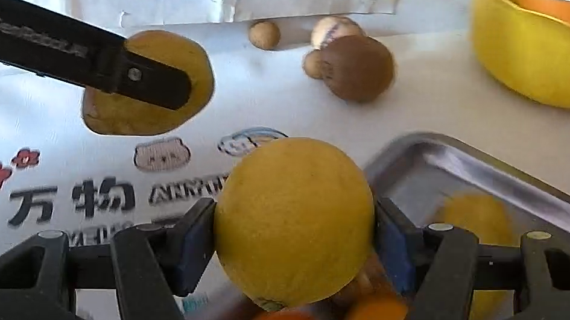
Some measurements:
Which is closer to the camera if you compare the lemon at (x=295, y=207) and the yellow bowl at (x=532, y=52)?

the lemon

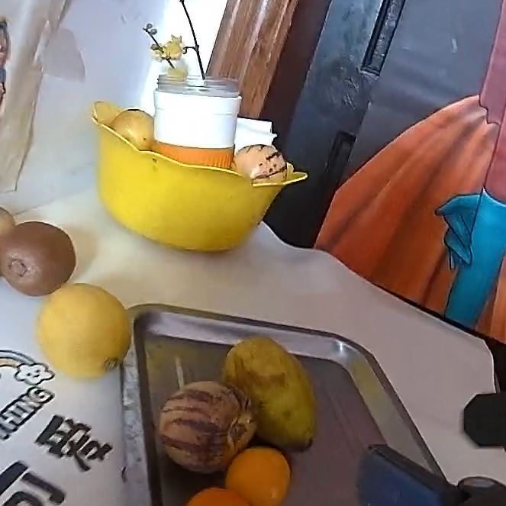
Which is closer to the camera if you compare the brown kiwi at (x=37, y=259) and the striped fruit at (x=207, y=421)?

the striped fruit

